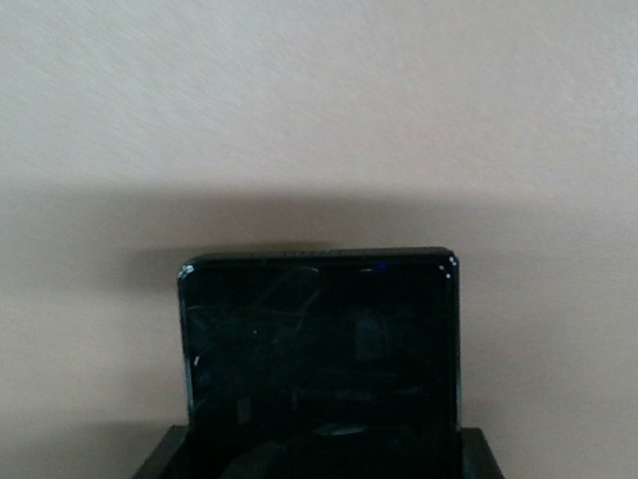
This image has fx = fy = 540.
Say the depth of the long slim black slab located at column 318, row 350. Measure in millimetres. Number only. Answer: 129
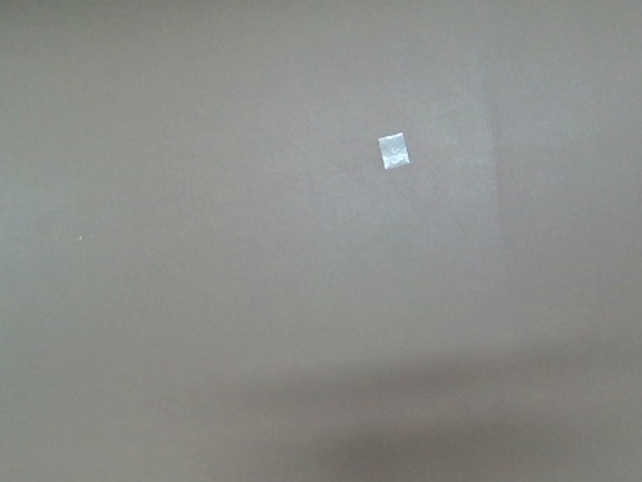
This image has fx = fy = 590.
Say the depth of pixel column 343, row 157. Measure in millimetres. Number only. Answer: 566
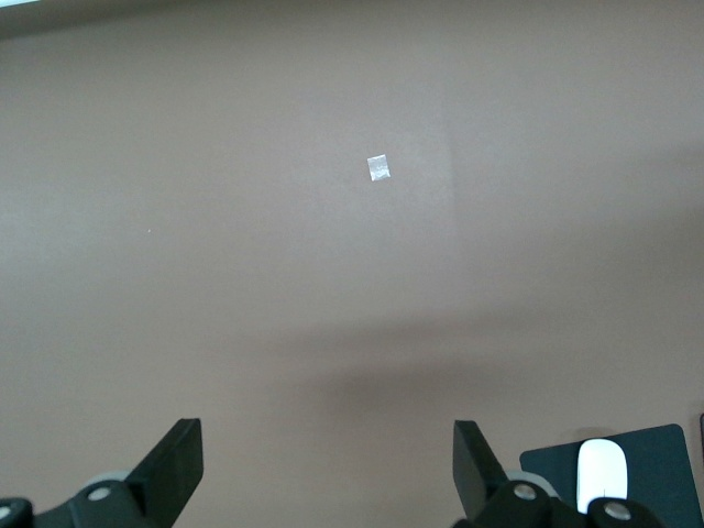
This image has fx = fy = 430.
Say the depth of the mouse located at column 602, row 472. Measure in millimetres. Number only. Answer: 532
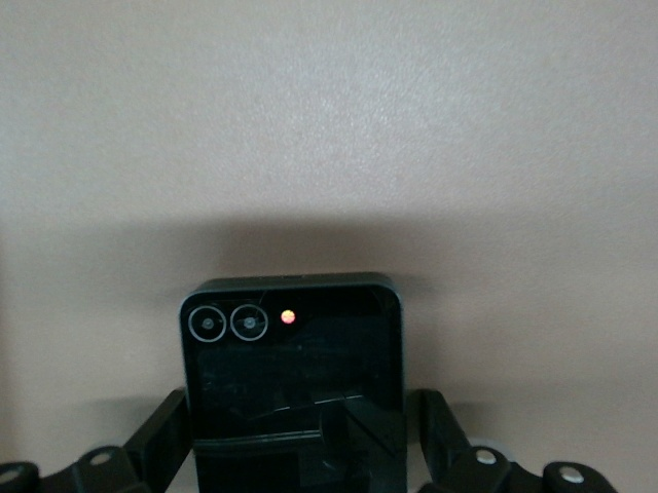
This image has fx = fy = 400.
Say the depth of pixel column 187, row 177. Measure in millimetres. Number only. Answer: 132
